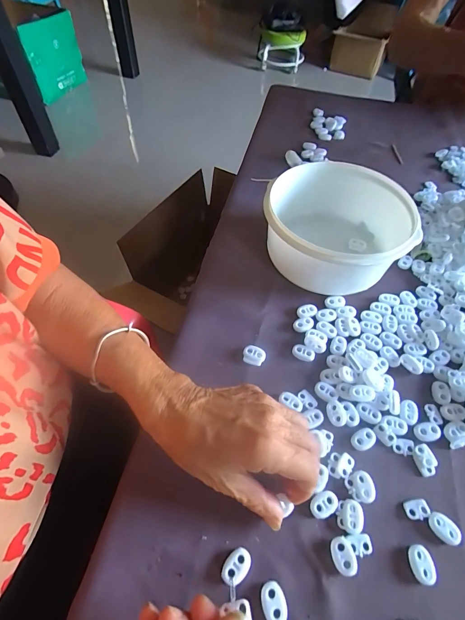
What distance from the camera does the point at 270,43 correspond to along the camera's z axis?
187.9cm

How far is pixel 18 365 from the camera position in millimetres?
246

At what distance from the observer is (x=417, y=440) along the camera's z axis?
0.280m

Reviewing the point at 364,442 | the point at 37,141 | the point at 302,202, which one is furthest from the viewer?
the point at 37,141

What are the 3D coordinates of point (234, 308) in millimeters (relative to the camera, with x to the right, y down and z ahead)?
(2, -2, 361)

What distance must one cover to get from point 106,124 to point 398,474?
2567mm

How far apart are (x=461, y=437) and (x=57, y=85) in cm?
218.9

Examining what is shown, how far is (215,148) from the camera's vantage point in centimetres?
229.4

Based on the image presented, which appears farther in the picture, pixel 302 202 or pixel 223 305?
pixel 302 202

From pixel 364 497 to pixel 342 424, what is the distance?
0.184 ft

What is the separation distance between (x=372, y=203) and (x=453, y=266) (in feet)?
0.389

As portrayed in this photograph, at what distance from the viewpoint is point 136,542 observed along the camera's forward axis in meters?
0.243

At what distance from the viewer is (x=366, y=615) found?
0.218 metres

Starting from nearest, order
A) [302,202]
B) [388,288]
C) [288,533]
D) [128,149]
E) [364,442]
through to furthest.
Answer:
[288,533] → [364,442] → [388,288] → [302,202] → [128,149]

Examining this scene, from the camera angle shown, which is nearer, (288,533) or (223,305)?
(288,533)

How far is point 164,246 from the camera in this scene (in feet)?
3.058

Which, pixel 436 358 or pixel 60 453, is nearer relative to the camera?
pixel 60 453

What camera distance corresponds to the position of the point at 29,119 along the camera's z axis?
1368 mm

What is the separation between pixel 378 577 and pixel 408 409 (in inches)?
5.16

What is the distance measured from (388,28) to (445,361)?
1941 mm

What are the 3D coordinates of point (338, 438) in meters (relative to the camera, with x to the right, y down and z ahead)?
(0.092, 0.112, 0.282)

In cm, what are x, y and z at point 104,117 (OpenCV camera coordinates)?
(-84.8, -128.1, 216.1)

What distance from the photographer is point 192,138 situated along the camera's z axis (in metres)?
2.400
